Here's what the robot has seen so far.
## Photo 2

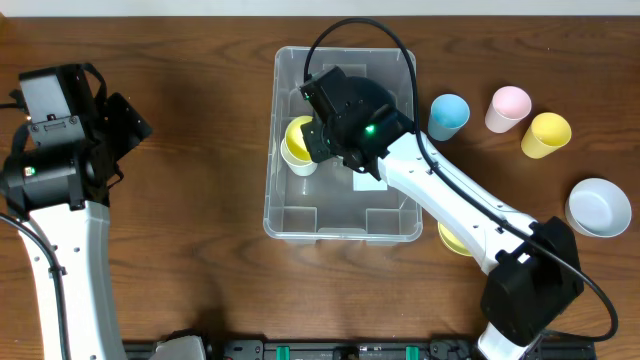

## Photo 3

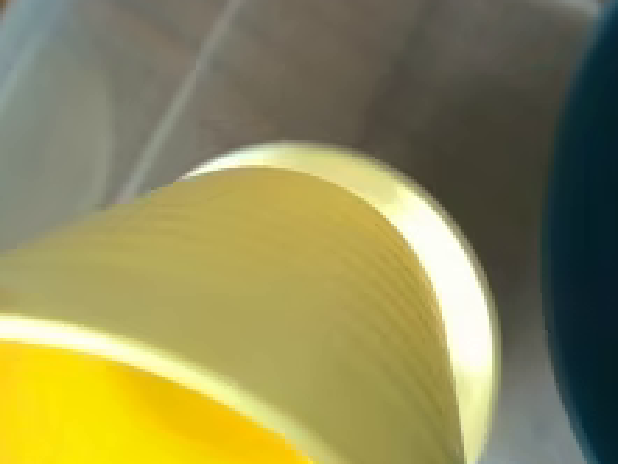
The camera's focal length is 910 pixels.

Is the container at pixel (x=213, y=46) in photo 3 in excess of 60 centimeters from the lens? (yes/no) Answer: No.
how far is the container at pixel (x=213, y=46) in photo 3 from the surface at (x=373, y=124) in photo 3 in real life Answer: 5.4 centimeters.
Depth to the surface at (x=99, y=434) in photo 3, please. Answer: 14.5 centimeters.
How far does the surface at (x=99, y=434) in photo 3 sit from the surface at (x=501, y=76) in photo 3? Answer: 15.7 centimeters.
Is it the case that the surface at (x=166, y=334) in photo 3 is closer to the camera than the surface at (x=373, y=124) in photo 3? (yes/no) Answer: Yes.
